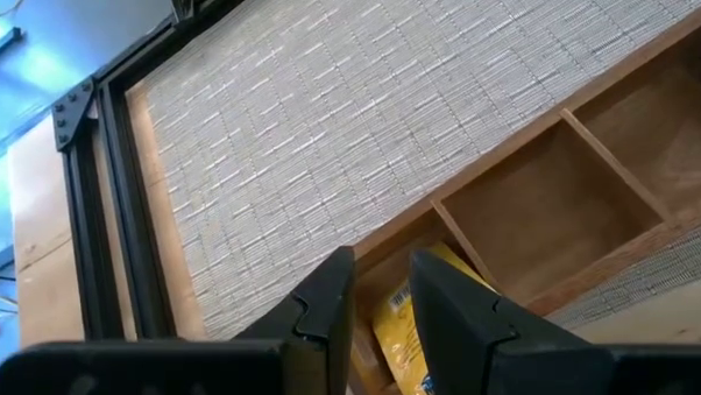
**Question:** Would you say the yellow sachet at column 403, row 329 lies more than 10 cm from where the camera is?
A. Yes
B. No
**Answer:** A

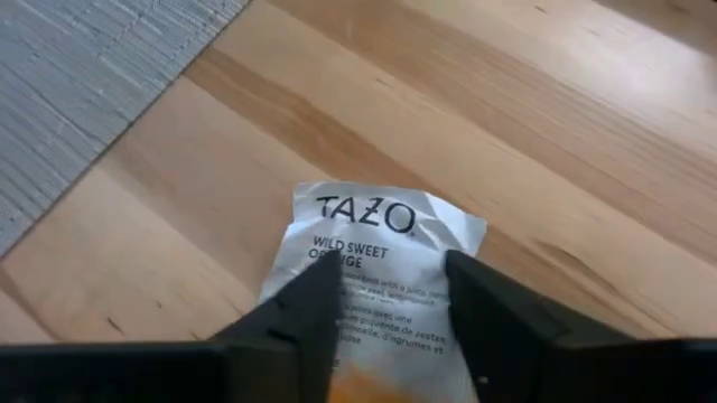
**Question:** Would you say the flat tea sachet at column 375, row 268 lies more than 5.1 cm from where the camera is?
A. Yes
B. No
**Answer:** A

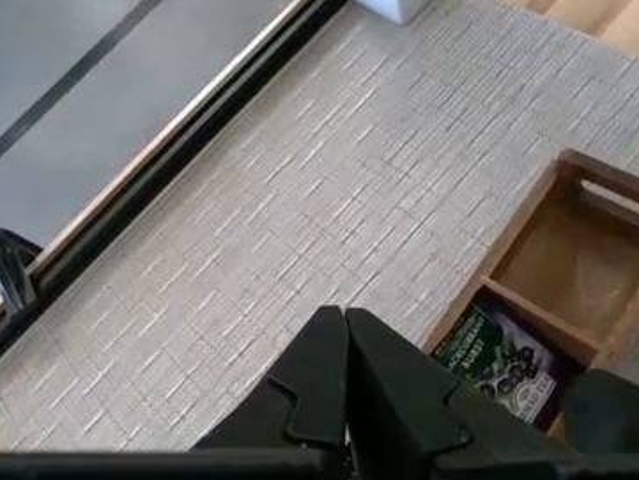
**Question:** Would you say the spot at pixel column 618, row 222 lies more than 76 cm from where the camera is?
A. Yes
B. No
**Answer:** B

